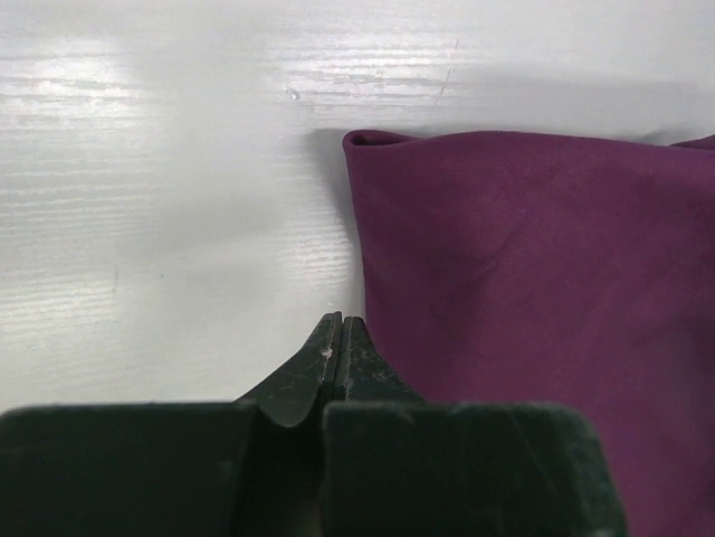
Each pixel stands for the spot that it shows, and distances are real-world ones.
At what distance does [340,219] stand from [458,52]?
0.295ft

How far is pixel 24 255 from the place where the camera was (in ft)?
0.530

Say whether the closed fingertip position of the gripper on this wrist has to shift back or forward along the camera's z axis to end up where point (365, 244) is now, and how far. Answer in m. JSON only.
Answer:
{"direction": "forward", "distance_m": 0.047}

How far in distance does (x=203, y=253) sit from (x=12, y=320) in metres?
0.076

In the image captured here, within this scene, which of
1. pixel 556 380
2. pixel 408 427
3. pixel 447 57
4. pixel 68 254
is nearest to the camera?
pixel 408 427

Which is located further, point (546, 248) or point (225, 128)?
point (546, 248)

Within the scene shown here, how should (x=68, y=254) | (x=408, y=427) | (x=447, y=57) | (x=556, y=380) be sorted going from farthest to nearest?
1. (x=556, y=380)
2. (x=447, y=57)
3. (x=68, y=254)
4. (x=408, y=427)

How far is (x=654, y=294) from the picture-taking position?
236 mm

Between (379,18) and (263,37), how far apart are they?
4.8 cm

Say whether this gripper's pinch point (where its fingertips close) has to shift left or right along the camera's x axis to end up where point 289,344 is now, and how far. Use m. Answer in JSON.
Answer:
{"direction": "left", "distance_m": 0.029}

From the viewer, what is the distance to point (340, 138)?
187 millimetres

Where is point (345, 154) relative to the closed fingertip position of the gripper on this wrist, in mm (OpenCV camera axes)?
(0, -64, 24)

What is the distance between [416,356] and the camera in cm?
20.5

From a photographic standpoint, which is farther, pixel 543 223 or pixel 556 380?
pixel 556 380

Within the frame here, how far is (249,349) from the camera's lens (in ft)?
0.682

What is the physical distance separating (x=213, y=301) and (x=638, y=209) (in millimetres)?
203

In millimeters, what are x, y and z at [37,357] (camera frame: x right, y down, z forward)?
(-132, 34, 176)

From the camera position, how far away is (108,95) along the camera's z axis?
153 mm

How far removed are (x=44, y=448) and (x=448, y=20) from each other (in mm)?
203

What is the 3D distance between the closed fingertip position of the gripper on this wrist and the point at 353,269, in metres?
0.065

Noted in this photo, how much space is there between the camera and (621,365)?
246mm

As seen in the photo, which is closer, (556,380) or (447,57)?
(447,57)

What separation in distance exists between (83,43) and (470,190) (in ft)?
0.476

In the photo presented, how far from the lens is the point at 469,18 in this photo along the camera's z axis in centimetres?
18.7

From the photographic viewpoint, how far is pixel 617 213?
20.5cm

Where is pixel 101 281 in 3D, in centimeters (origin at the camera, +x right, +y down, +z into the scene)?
(-10.4, 0.3, 17.4)

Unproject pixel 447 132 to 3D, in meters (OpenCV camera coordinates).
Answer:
(0.040, -0.066, 0.203)
